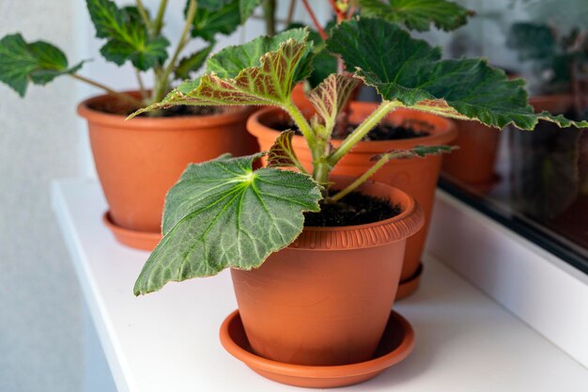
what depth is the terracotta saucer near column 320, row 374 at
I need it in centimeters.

approximately 80.9 centimeters

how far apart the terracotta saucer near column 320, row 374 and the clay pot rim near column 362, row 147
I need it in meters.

approximately 0.195 meters

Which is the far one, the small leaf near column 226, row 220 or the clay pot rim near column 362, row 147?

the clay pot rim

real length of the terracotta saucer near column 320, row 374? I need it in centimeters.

approximately 12.1 centimeters

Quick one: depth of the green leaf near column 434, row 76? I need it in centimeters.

approximately 85.0 centimeters

